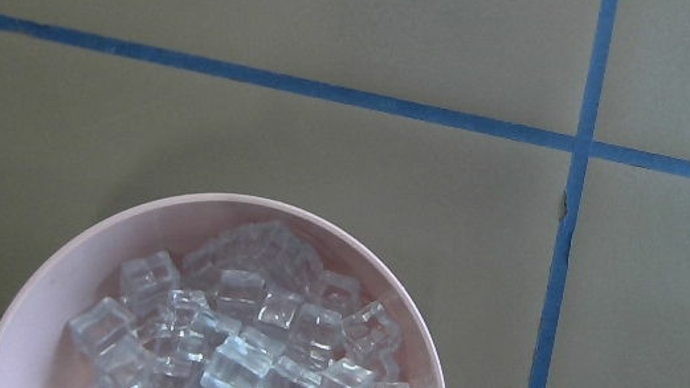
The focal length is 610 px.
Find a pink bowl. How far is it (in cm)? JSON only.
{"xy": [33, 370], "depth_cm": 28.9}
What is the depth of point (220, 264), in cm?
31.6
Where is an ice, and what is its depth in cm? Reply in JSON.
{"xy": [98, 327], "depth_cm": 30.7}
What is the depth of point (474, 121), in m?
0.374
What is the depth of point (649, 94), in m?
0.379
